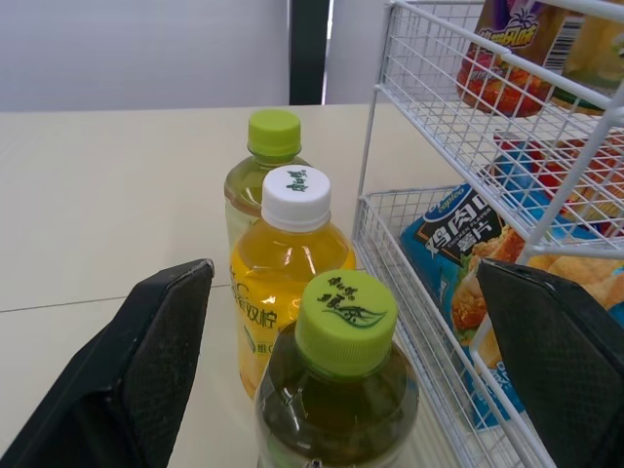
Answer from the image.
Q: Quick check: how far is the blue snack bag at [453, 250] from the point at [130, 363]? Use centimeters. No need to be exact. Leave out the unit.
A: 25
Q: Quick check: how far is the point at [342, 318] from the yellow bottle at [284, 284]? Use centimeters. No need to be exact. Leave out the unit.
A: 6
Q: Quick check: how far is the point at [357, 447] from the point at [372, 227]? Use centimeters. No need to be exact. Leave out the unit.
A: 26
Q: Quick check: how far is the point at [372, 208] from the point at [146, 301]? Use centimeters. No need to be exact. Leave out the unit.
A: 27
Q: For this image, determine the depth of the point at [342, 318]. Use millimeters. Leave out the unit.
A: 109
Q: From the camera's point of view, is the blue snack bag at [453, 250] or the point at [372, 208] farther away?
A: point at [372, 208]
